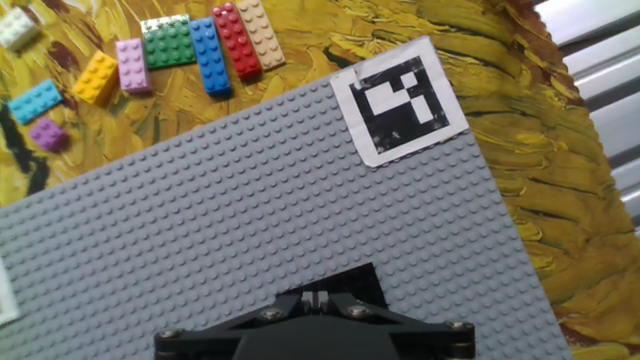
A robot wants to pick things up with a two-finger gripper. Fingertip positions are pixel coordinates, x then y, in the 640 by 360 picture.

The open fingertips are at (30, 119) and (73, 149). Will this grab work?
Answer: Yes

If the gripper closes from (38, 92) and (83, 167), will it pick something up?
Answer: Yes

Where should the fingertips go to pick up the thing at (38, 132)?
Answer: [[29, 116], [72, 154]]

